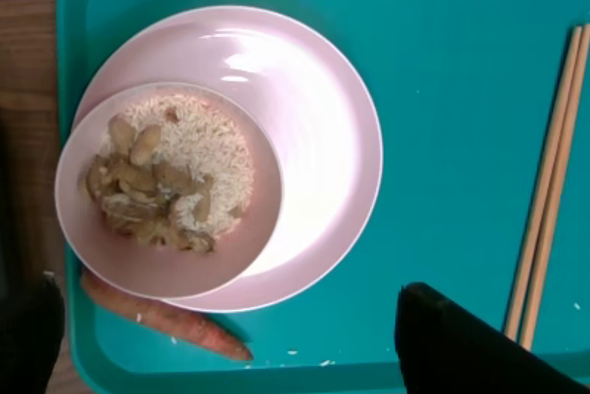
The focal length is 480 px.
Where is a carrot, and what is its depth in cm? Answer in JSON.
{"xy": [173, 320], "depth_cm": 29.5}
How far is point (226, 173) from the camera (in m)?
0.282
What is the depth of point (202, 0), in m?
0.285
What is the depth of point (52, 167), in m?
0.296
